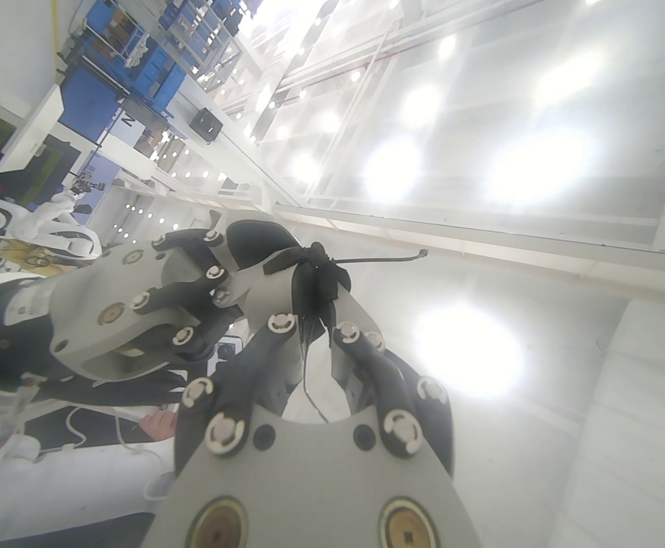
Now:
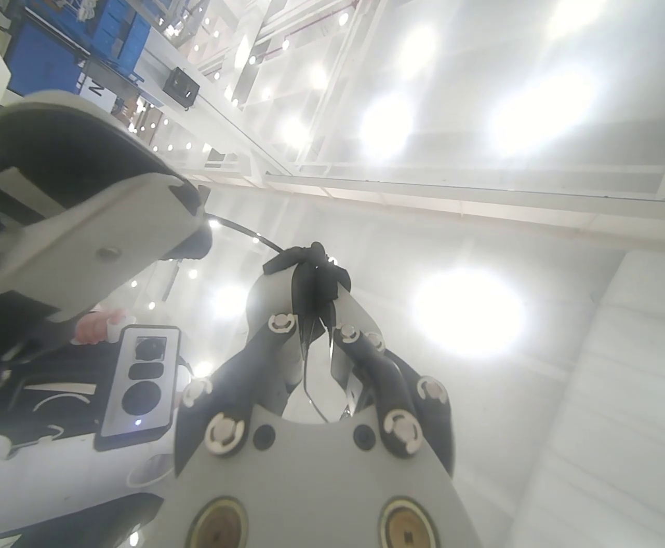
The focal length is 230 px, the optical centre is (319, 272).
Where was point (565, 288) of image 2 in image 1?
[569, 333]
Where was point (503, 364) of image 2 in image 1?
[508, 410]
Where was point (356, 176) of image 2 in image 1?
[361, 210]
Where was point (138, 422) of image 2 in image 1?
hidden
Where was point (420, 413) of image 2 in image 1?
on the gripper
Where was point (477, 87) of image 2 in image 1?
[475, 140]
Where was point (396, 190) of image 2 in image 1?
[399, 226]
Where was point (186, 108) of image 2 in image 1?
[208, 142]
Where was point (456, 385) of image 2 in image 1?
[459, 431]
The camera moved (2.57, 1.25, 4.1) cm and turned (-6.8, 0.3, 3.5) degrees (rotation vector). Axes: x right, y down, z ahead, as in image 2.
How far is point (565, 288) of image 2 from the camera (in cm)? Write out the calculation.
Match in image 1: (569, 333)
Lens distortion: small
With the camera's turn undone = (569, 333) rotated by (6.8, -0.3, -3.5) degrees = (564, 290)
Shift in y = 290 − 288 = 2 px, too small to triangulate
Depth ≈ 331.7 cm
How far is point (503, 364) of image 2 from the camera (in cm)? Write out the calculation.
Match in image 1: (508, 410)
Lens distortion: small
With the camera's turn undone = (508, 410) rotated by (6.8, -0.3, -3.5) degrees = (502, 364)
Shift in x = 502 − 503 = -1 px, too small to triangulate
Depth ≈ 360.5 cm
